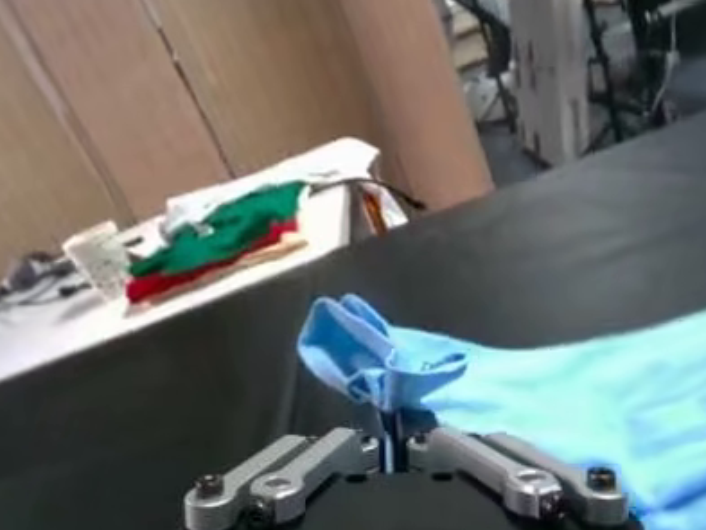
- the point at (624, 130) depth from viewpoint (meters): 2.28
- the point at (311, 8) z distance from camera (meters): 1.73
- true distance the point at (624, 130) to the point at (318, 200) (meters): 1.88
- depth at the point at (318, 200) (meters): 0.83
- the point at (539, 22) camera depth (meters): 2.47
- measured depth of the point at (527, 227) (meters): 0.50
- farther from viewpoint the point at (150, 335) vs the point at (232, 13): point at (232, 13)
